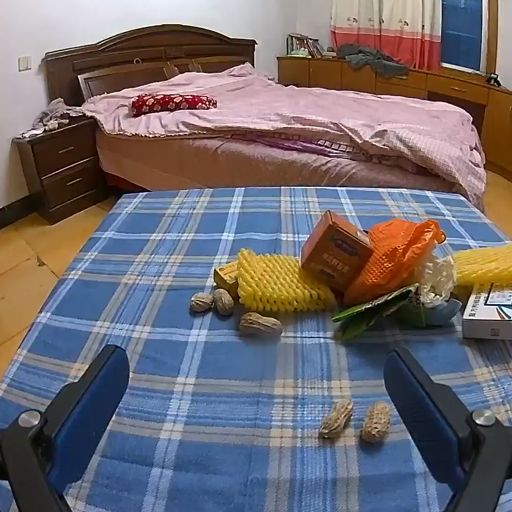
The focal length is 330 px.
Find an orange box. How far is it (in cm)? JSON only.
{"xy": [338, 249], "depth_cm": 26.3}
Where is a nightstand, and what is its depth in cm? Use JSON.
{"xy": [63, 173], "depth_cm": 156.8}
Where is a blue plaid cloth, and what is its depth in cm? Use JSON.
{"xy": [212, 477], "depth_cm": 15.4}
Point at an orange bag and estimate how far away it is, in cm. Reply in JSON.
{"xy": [401, 242], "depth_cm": 24.6}
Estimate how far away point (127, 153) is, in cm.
153.2
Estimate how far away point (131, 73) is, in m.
1.94
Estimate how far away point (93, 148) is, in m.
1.66
